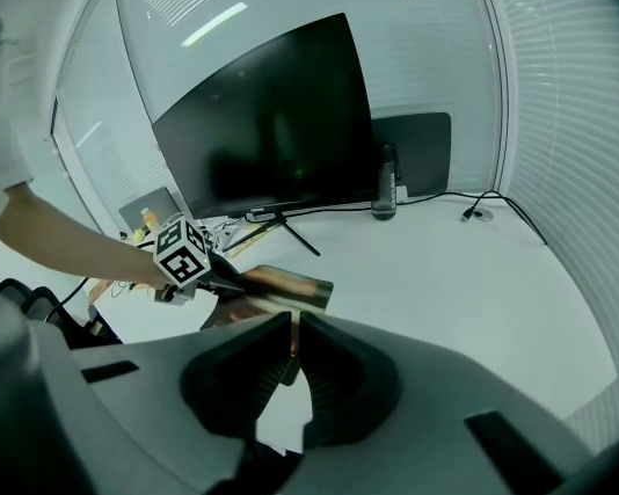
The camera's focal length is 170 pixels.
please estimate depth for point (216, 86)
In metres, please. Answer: About 0.261m
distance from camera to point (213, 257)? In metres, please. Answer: About 0.326m
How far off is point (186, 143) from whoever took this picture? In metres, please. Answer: About 0.368m
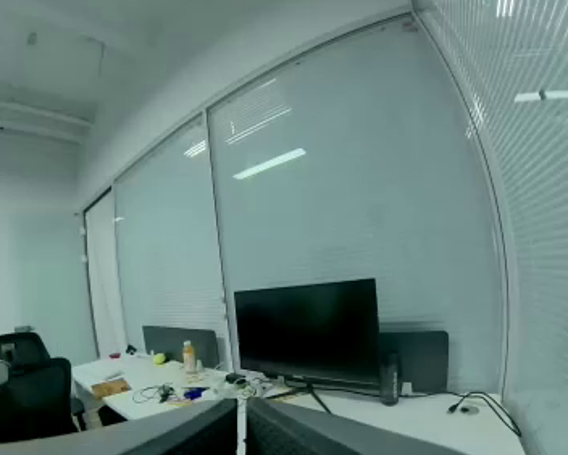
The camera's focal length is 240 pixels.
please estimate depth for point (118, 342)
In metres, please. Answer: About 1.774m
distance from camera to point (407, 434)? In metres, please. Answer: About 0.523m
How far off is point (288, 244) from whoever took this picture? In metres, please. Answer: About 1.131m
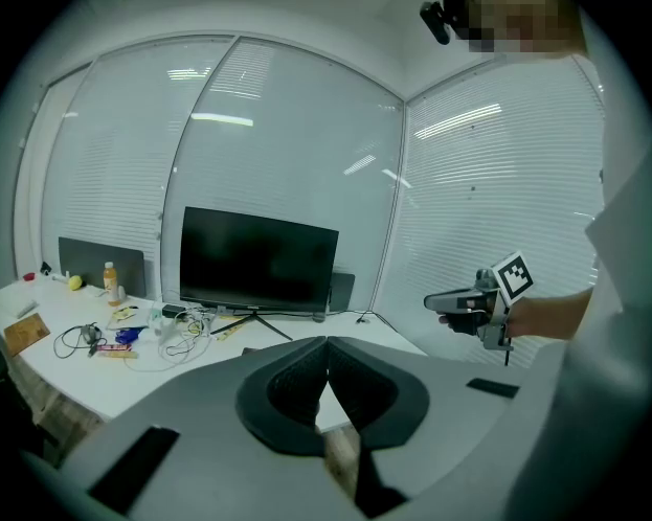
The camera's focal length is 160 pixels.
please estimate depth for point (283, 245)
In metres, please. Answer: About 0.585m
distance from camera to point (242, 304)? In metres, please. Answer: About 0.564m
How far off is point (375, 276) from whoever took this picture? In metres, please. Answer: About 1.027m
